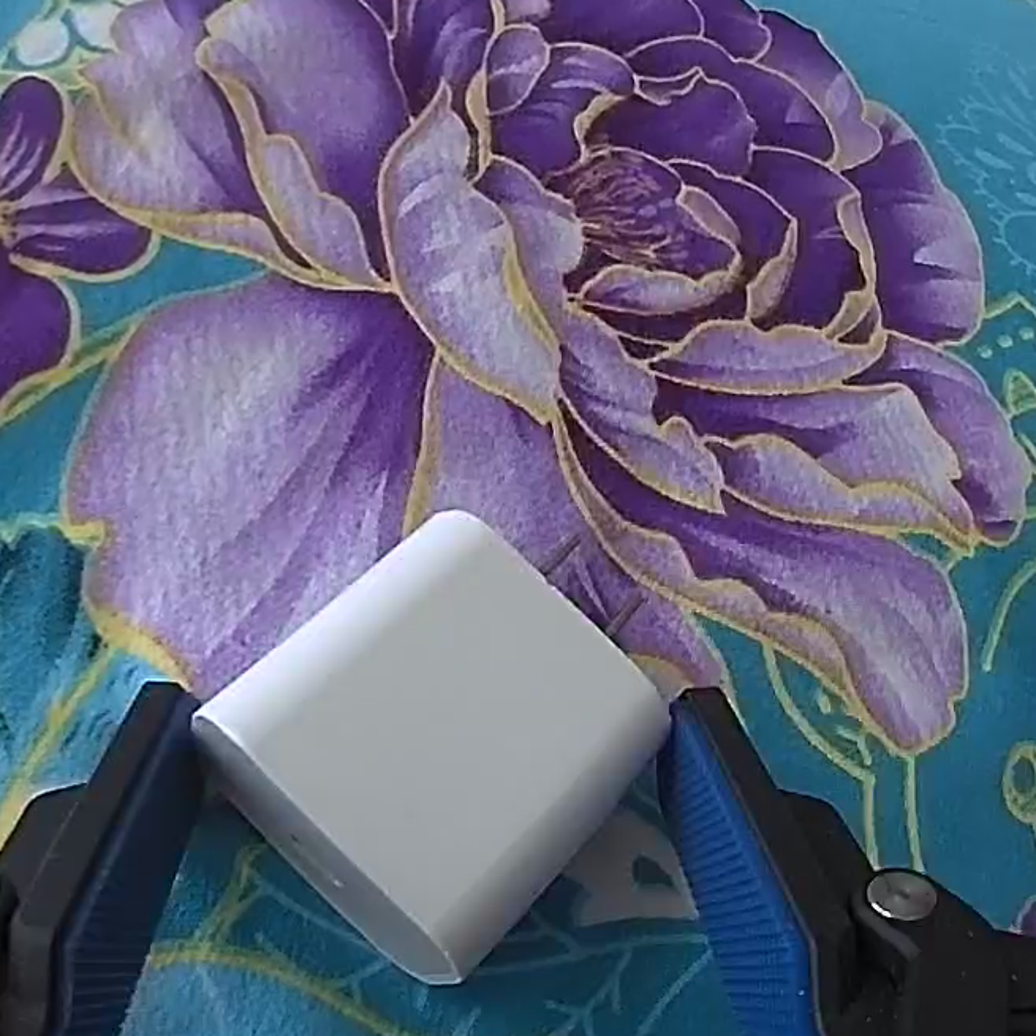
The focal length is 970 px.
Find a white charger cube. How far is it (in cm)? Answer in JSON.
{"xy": [443, 734], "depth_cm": 10.2}
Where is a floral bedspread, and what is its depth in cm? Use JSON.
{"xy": [90, 171], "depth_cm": 16.3}
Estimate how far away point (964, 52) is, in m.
0.229
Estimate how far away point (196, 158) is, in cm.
16.9
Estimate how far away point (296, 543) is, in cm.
13.8
